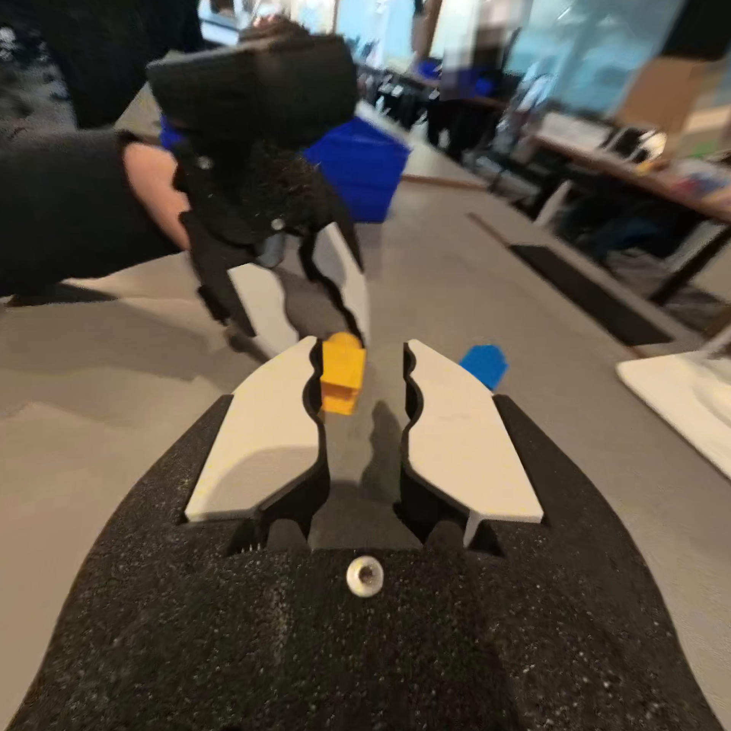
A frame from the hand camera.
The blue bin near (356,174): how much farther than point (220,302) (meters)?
Estimated 0.225 metres.
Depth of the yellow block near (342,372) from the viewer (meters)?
I'd estimate 0.203 metres.
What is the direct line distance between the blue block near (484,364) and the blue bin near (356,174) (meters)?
Close to 0.310 metres.
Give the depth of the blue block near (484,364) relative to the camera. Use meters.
Looks like 0.242 metres.
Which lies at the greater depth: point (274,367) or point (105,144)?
Point (105,144) is farther.
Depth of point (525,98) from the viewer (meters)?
Close to 3.083 metres.
